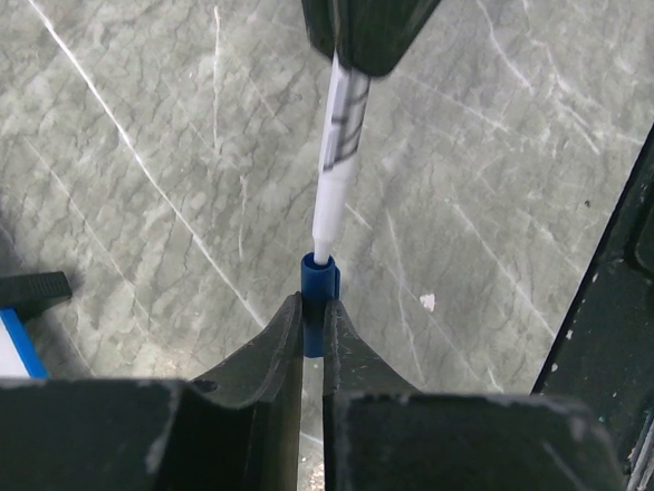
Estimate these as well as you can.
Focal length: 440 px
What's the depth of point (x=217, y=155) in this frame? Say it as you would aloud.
Twenty-four centimetres.
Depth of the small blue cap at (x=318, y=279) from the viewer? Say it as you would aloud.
Fourteen centimetres.
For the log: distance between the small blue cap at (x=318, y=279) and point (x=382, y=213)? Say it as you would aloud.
Eleven centimetres.
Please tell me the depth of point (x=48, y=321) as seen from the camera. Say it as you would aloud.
Twenty-one centimetres.
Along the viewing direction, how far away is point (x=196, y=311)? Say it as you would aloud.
Twenty-two centimetres.
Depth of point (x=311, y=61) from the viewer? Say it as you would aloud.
Twenty-six centimetres.
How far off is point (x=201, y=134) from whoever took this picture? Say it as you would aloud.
Twenty-four centimetres.
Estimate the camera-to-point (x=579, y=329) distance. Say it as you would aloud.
Twenty-four centimetres.
